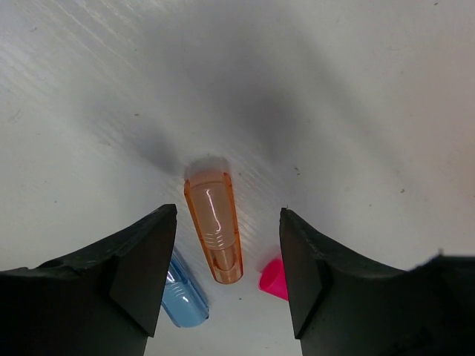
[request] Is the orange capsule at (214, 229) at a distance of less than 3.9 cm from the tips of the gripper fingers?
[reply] Yes
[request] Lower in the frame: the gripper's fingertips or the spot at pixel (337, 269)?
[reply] The spot at pixel (337, 269)
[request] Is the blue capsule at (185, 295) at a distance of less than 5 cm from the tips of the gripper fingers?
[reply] No
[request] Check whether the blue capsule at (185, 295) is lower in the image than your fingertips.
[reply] Yes
